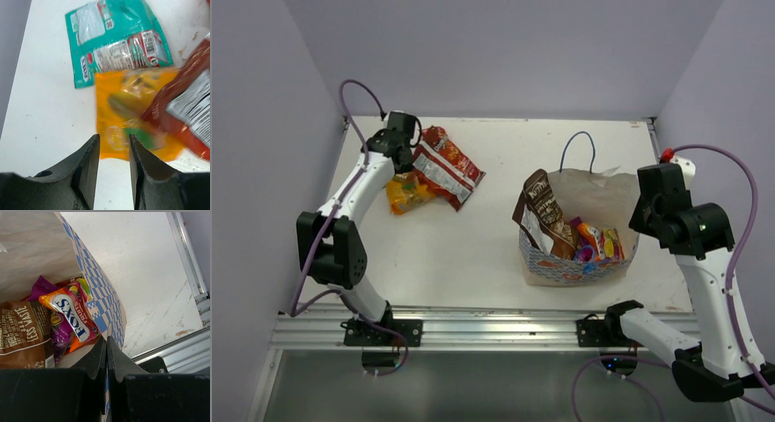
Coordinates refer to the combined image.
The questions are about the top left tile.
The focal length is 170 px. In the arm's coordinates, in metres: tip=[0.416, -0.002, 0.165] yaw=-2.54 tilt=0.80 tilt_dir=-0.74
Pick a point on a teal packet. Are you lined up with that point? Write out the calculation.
Teal packet: pixel (113, 40)
Going straight down, the gripper lands at: (139, 115)
Error right in the image ≈ -0.037 m
Error up in the image ≈ 0.120 m
Image right, in the arm's axes = (cos(yaw), sin(yaw)) = (cos(-2.54), sin(-2.54)) = (-0.824, -0.566)
Image up, in the arm's axes = (-sin(yaw), cos(yaw)) = (0.566, -0.824)
Move = error right * image right + error up * image up = -0.037 * (-0.824, -0.566) + 0.120 * (0.566, -0.824) = (0.098, -0.078) m
New position = tip + move = (0.416, -0.002) + (0.098, -0.078) = (0.514, -0.080) m
Length of the move = sqrt(0.098^2 + (-0.078)^2) = 0.125 m
Lined up (within 0.02 m)? 0.125 >= 0.02, so no
